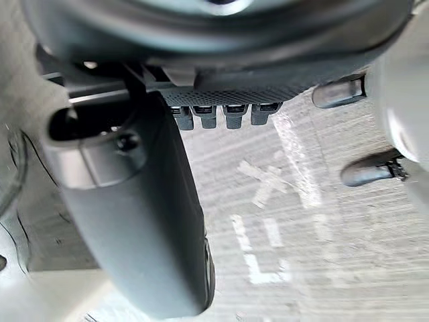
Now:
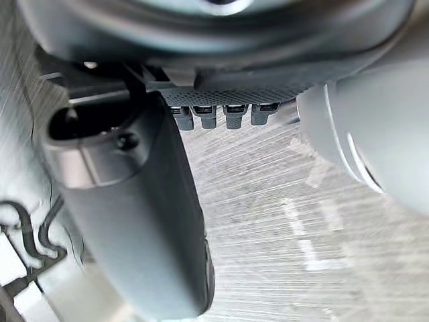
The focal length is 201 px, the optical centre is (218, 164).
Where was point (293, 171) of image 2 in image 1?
[242, 190]
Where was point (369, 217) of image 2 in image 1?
[303, 237]
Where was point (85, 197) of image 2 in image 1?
on the gripper
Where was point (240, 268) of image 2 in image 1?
hidden
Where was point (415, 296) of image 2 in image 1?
[340, 309]
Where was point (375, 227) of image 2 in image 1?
[308, 245]
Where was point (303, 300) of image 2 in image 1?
[246, 311]
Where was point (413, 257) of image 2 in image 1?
[338, 274]
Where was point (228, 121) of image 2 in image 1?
on the gripper
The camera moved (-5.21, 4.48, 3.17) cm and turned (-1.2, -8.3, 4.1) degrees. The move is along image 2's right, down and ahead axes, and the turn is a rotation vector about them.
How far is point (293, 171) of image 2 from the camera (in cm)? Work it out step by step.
Same point in image 1: (242, 190)
Lens distortion: small
Without the rotation = (242, 190) rotated by (1.2, 8.3, -4.1) degrees = (274, 184)
Shift in x = 274 - 293 = -19 px
Pixels from centre = 274 - 218 = 56 px
Depth = (focal length * move right - pixels from centre * move ahead) / shift = (201 * (-5.21) - 56 * 3.17) / (-19) = (-1047.21 - 177.52) / (-19) = -1224.73 / (-19) = 64.5 cm
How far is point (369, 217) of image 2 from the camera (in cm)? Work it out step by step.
Same point in image 1: (303, 237)
Lens distortion: small
Without the rotation = (303, 237) rotated by (1.2, 8.3, -4.1) degrees = (344, 230)
Shift in x = 344 - 369 = -25 px
Pixels from centre = 344 - 218 = 126 px
Depth = (focal length * move right - pixels from centre * move ahead) / shift = (201 * (-5.21) - 126 * 3.17) / (-25) = (-1047.21 - 399.42) / (-25) = -1446.63 / (-25) = 57.9 cm
